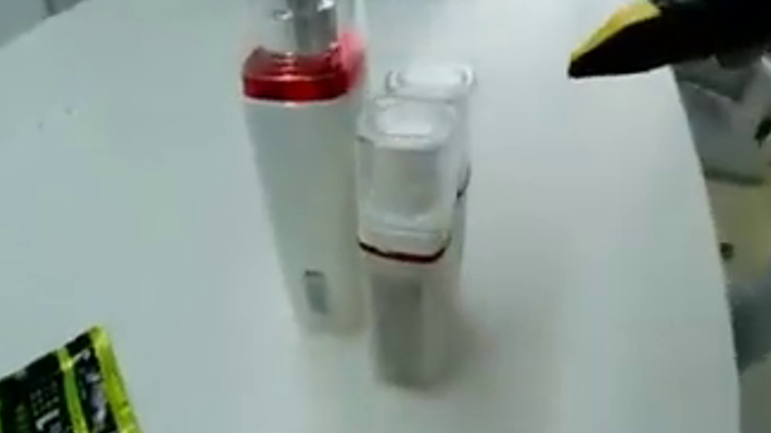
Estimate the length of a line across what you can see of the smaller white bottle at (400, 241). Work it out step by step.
True size ≈ 3.1 cm
Edge pixels: (358, 241), (458, 241)
Apparent size = 458 − 358 = 100 px
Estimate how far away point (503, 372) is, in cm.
22.1
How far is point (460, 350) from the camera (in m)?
0.23
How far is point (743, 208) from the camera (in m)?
1.52
